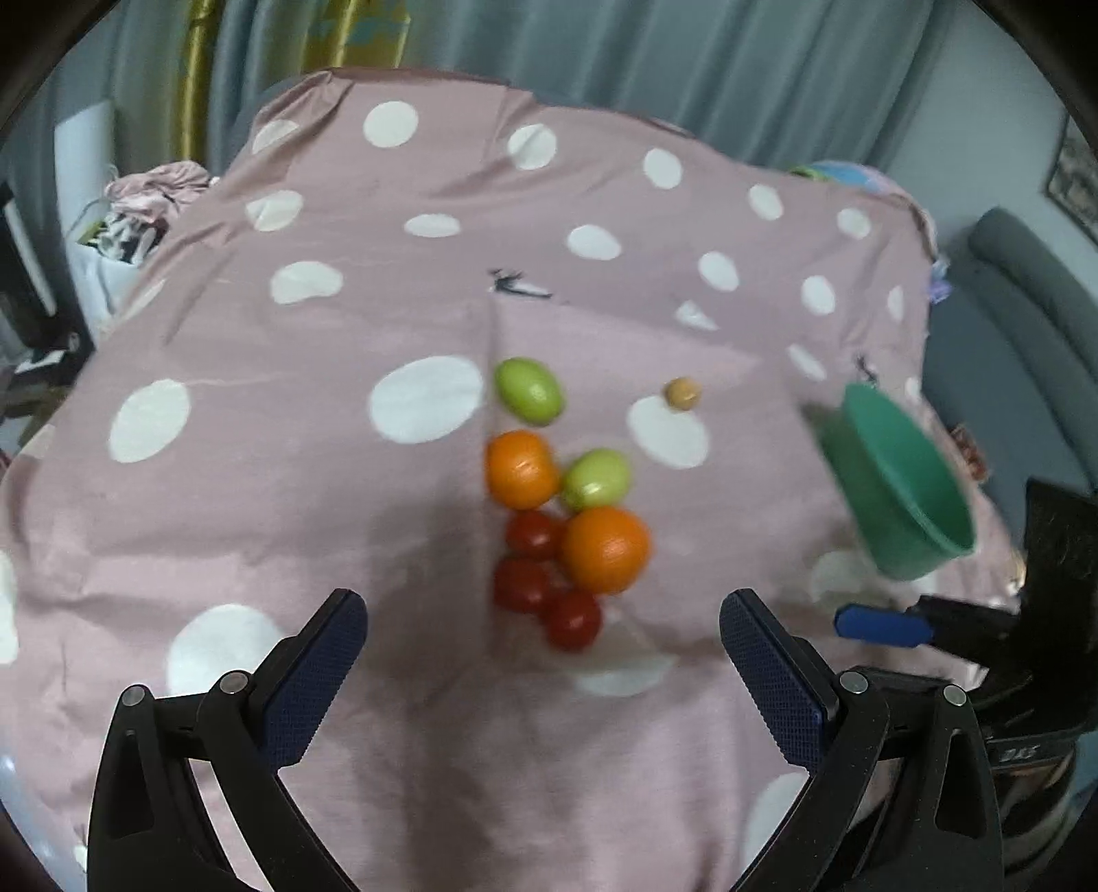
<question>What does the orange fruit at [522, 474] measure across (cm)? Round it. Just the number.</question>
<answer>4</answer>
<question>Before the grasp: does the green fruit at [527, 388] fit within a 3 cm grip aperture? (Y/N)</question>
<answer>N</answer>
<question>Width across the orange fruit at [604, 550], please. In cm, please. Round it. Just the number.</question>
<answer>4</answer>
